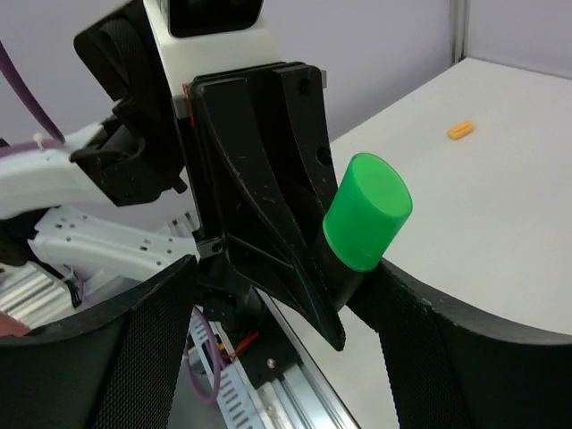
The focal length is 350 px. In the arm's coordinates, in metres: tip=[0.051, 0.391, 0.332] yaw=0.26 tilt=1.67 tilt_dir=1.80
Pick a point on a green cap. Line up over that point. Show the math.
Green cap: at (372, 205)
Going straight down, the gripper lands at: (287, 279)
Gap right in the picture: about 0.041 m
Gap up in the picture: about -0.021 m (measured parallel to the ground, though from here the point appears above the landing spot)
Picture right, in the arm's axes = (cos(yaw), sin(yaw)) = (cos(0.26), sin(0.26)) = (0.966, 0.257)
Picture up, in the arm's axes = (-sin(yaw), cos(yaw)) = (-0.257, 0.966)
Move = gap right * picture right + gap up * picture up = 0.041 * (0.966, 0.257) + (-0.021) * (-0.257, 0.966) = (0.045, -0.010) m
New position = tip + move = (0.051, 0.391) + (0.045, -0.010) = (0.096, 0.381) m
Length of the move = sqrt(0.045^2 + (-0.010)^2) = 0.046 m
Lined up before the move (within 0.02 m)? 0.046 >= 0.02, so no
